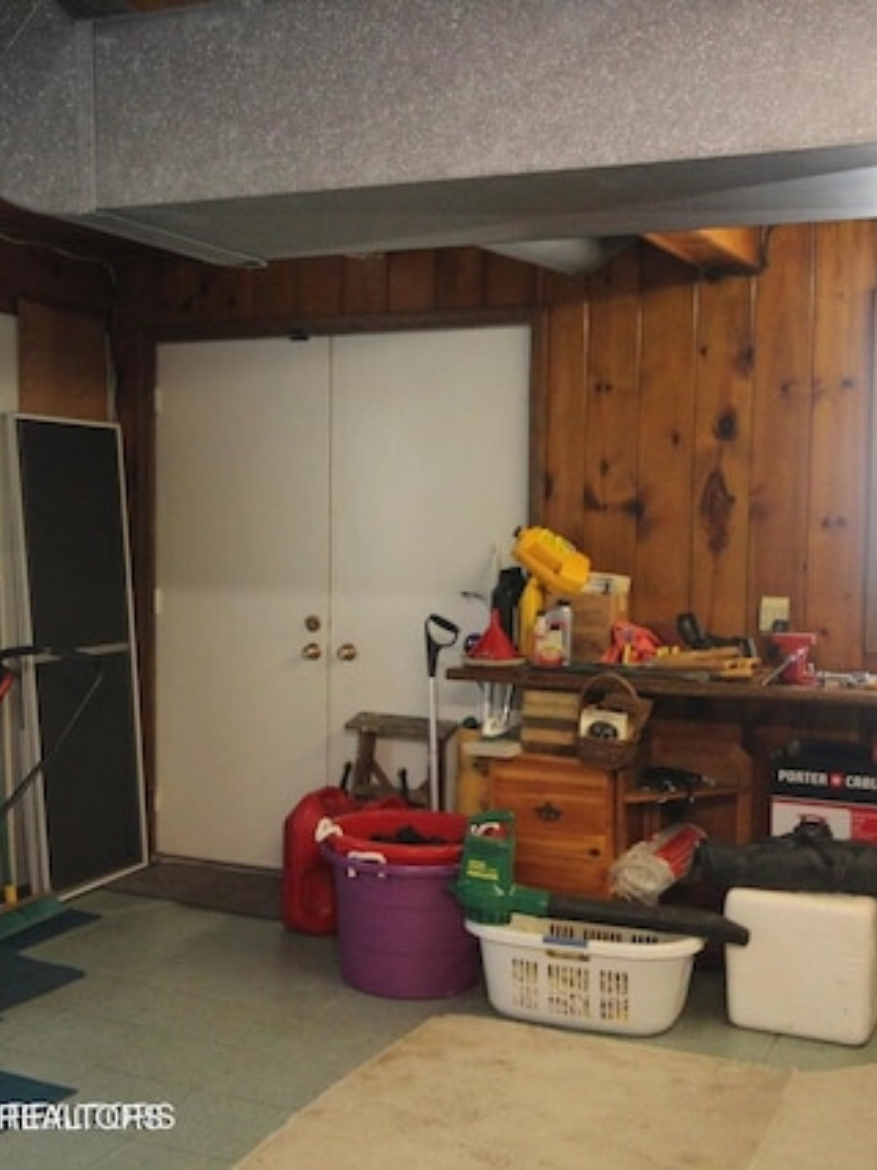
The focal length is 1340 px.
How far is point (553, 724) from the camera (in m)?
3.975
